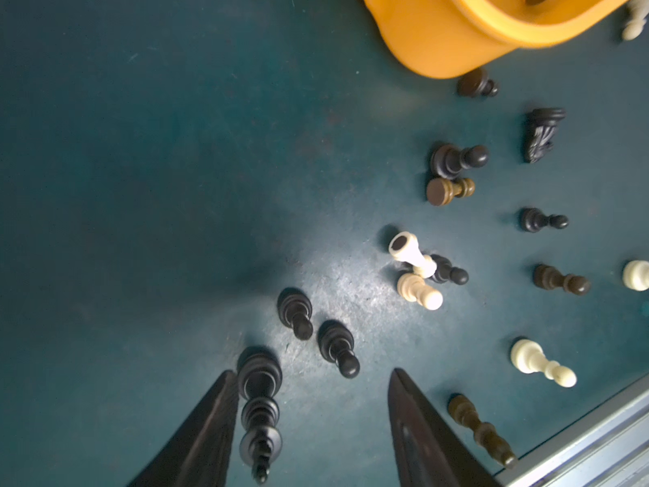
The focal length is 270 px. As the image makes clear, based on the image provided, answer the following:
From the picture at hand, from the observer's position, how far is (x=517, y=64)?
175 mm

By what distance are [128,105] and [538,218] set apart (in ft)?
0.799

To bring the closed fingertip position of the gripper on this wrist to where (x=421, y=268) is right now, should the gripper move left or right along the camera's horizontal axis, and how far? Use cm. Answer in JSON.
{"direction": "right", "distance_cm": 6.1}

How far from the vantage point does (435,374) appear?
0.186m

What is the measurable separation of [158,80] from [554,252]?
10.40 inches

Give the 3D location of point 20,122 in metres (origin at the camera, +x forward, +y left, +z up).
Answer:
(0.116, 0.138, 0.051)

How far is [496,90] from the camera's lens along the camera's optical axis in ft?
0.556

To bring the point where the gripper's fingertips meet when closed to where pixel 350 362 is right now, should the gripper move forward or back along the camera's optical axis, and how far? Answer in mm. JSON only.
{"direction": "forward", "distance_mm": 40}

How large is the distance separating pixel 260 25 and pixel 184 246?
11.4 centimetres

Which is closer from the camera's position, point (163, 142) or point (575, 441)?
point (163, 142)

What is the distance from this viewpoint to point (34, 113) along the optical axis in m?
0.117

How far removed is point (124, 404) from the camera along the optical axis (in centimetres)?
14.0

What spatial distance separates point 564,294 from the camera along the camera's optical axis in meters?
0.205

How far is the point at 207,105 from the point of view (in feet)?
0.442

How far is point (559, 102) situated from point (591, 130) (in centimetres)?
3.3

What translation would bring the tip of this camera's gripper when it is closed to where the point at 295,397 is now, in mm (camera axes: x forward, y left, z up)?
(67, 13, -37)

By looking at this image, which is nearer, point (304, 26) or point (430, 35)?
point (430, 35)

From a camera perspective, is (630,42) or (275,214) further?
(630,42)

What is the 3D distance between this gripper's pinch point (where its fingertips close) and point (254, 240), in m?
0.079

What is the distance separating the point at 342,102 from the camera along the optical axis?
5.96 inches

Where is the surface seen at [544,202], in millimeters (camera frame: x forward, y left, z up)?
(192, -149, 26)

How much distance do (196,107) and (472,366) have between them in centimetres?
22.6

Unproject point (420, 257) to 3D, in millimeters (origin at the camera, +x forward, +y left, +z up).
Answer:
(161, -55, -8)

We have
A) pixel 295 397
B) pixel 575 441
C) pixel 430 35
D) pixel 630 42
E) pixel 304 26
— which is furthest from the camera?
pixel 575 441

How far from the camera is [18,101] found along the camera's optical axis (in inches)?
4.53

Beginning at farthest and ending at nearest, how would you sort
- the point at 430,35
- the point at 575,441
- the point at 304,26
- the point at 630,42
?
1. the point at 575,441
2. the point at 630,42
3. the point at 304,26
4. the point at 430,35

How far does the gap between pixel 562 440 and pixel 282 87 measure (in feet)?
1.016
